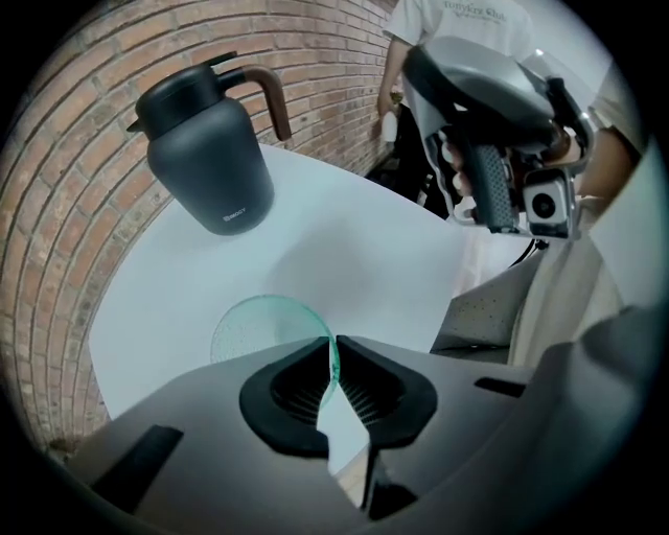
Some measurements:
(1) Estimate the real-world distance between the spot at column 259, row 137 and the spot at column 351, row 342. In centimetres, please. Round it.
Solution: 58 centimeters
(2) which is nearer, the spot at column 384, row 233 or the spot at column 376, row 168
Solution: The spot at column 384, row 233 is closest.
(3) Would you say the spot at column 259, row 137 lies more than 80 centimeters from where the camera is? Return a boolean.
Solution: False
(4) How far into the scene is the spot at column 351, row 342, counting from the camera, in centimetres? Round it.
Solution: 10 centimeters or so.
(5) If you measured straight from the spot at column 384, row 233 to the spot at column 274, row 150 with a ruler, what would you get, in centimetres? Round it.
Solution: Roughly 34 centimeters.
(6) Let me know the depth of the spot at column 451, row 286. In centimetres, please. Round it.
Solution: That's 20 centimeters.
(7) Tell me which of the spot at column 274, row 150 and the spot at column 431, row 231 is more distant from the lens.
Solution: The spot at column 274, row 150 is farther.
(8) If you measured straight from the spot at column 451, row 286 to the spot at column 431, row 231 with a ruler, what would you get, in centimetres? Round it.
Solution: Around 9 centimeters, point to point.
